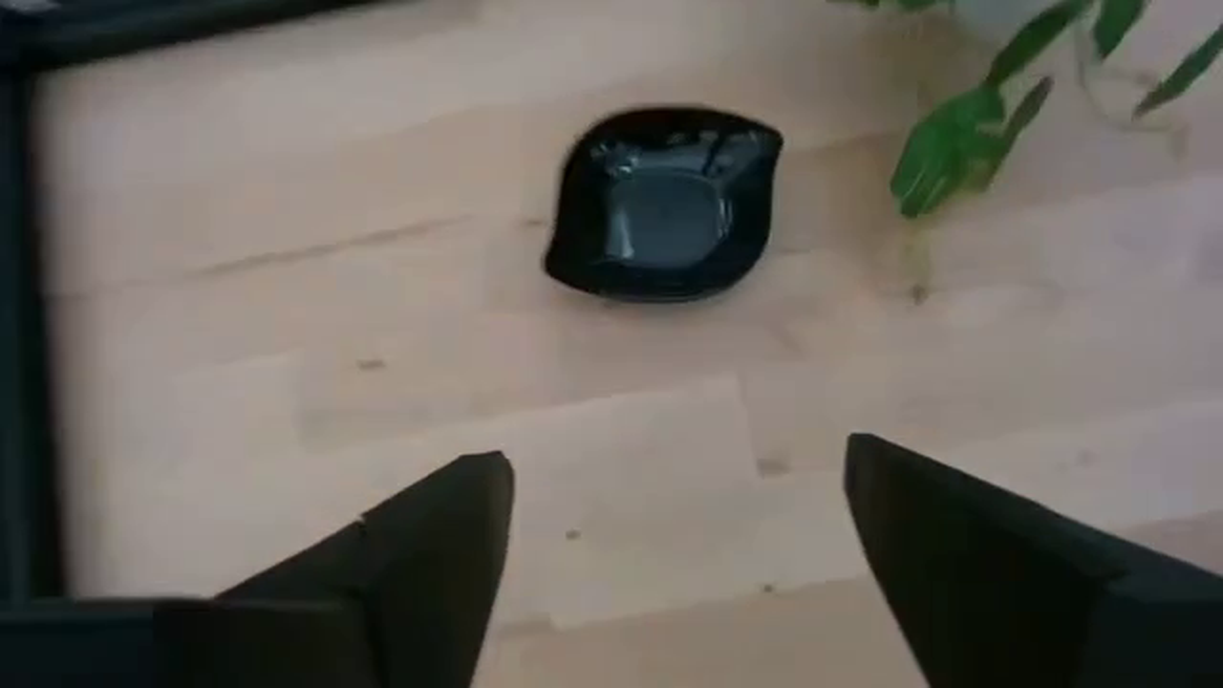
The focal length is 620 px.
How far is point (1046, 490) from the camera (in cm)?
25.9
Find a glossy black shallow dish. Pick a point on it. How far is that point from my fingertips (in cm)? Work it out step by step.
Where the fingertips would meet: at (674, 459), depth ≈ 11.0 cm
Glossy black shallow dish: at (664, 213), depth ≈ 26.0 cm
Ahead = object depth − fingertip depth = 26.0 − 11.0 = 15.0 cm
Right of the fingertips ≈ 1.0 cm
Down from the fingertips ≈ -7.7 cm
Total distance = √(ahead² + right² + down²) = √(15.0² + 1.0² + (-7.7)²) = 16.9 cm
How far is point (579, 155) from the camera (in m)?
0.27
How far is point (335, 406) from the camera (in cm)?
28.2
